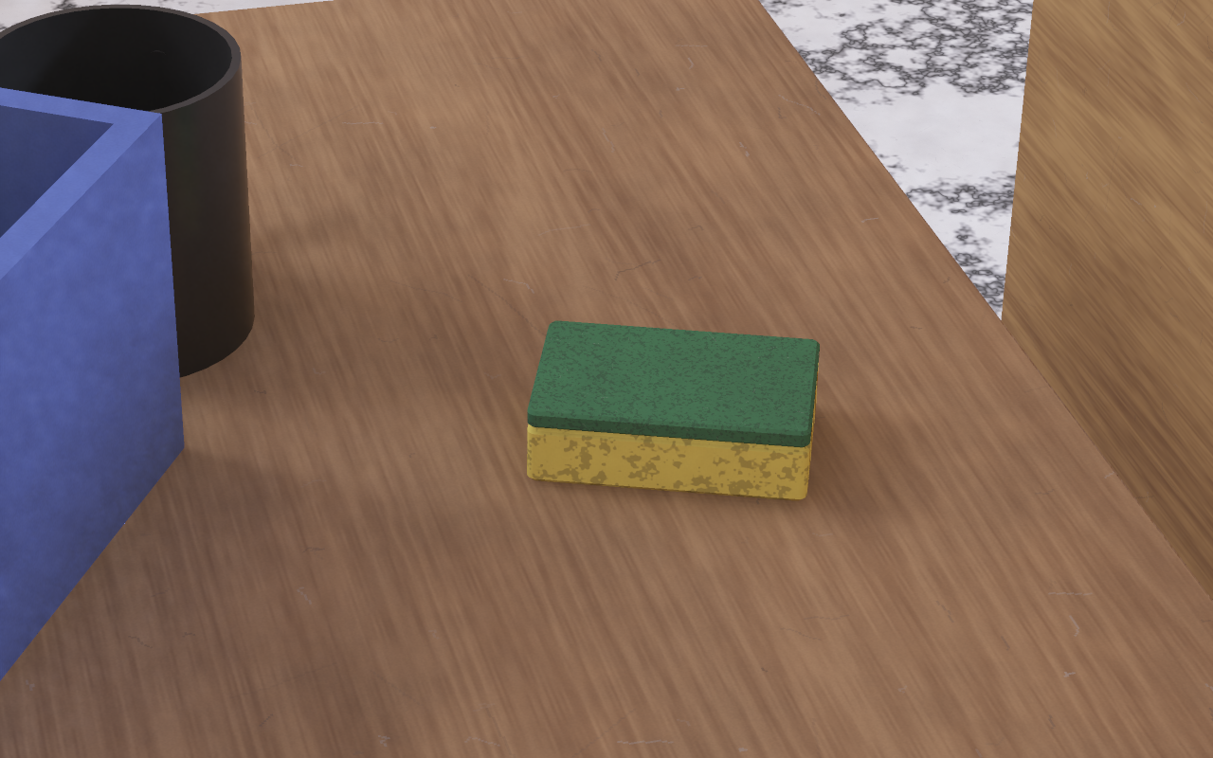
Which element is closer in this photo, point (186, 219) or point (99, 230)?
point (99, 230)

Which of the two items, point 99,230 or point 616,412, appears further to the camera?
point 616,412

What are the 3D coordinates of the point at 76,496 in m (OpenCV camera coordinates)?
(-0.157, 0.035, 0.888)

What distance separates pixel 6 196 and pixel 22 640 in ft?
0.468

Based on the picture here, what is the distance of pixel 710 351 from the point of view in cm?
96.8

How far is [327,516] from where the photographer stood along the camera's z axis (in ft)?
3.059

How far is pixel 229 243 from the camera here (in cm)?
99.4

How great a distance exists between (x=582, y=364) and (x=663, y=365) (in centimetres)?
2.6

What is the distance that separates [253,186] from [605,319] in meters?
0.161

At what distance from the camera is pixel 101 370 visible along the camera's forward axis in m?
0.891

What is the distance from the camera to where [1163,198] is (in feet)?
4.121

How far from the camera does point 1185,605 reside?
90.0cm

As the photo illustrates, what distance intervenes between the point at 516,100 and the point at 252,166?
0.114 m

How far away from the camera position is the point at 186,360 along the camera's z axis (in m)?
0.998

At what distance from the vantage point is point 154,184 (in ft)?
2.969

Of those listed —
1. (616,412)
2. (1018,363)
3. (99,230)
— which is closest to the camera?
(99,230)

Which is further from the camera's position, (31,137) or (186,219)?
(186,219)

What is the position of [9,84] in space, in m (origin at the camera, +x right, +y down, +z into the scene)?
(-0.200, -0.099, 1.004)

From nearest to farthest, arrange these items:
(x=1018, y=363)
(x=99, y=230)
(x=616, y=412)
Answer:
(x=99, y=230) < (x=616, y=412) < (x=1018, y=363)

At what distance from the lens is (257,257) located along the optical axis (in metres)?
1.070

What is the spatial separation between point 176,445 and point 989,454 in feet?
0.858

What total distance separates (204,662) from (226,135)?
0.634 ft

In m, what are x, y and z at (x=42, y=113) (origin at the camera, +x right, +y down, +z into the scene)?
(-0.170, -0.080, 0.901)
